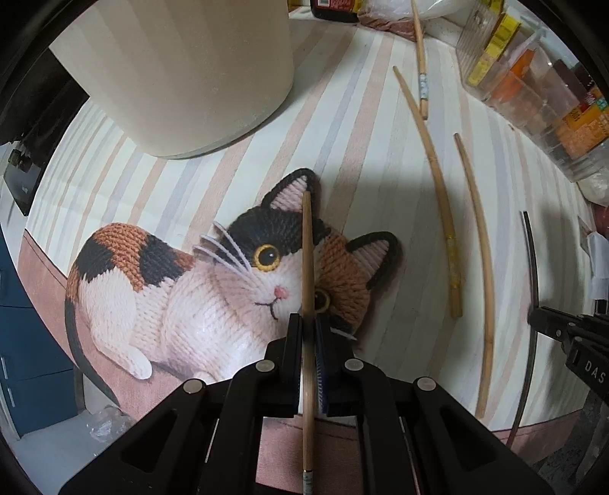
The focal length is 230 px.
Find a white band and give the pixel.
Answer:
[423,86]

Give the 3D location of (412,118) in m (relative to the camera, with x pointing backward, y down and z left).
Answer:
(-0.155, -0.118, -0.090)

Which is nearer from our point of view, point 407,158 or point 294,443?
point 294,443

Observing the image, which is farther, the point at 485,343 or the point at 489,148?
the point at 489,148

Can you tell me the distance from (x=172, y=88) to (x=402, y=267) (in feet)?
0.557

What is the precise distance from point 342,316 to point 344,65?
0.224 m

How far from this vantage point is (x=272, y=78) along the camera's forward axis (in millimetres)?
120

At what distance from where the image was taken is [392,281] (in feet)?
0.443

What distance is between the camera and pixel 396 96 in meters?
0.159

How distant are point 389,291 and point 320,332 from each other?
0.194 feet

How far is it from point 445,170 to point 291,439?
0.223 metres

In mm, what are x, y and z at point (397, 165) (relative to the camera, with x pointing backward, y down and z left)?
(-147, -66, -65)

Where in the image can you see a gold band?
(452,253)

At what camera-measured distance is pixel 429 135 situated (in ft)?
0.500

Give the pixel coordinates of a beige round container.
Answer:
(183, 69)

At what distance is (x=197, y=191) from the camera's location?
0.478ft

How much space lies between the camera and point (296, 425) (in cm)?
12.1

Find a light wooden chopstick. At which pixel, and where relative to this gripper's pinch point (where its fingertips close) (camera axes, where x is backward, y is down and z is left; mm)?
[307,251], offset (-4, -39, -1)

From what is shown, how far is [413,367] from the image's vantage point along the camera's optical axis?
126 millimetres

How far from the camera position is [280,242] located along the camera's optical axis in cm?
13.9
